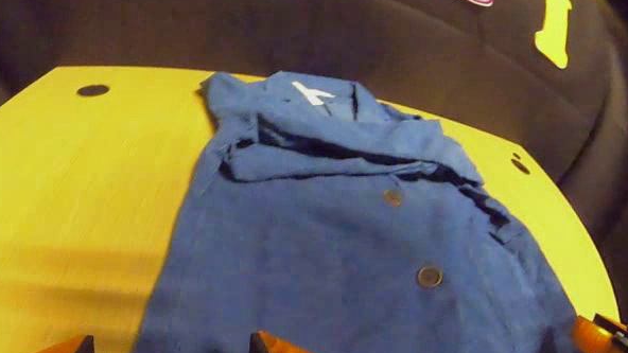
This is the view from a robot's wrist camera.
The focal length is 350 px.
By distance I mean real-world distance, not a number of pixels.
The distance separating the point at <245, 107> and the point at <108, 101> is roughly twenty centimetres.
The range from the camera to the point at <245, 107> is forty-three centimetres.
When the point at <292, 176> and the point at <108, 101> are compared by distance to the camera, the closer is the point at <292, 176>.
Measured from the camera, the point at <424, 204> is thirty-six centimetres away.
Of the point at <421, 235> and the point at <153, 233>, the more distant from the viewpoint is the point at <421, 235>.
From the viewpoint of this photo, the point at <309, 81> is fifty-seven centimetres away.
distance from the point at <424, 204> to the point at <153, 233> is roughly twenty-eight centimetres
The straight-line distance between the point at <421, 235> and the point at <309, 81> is thirty-seven centimetres.
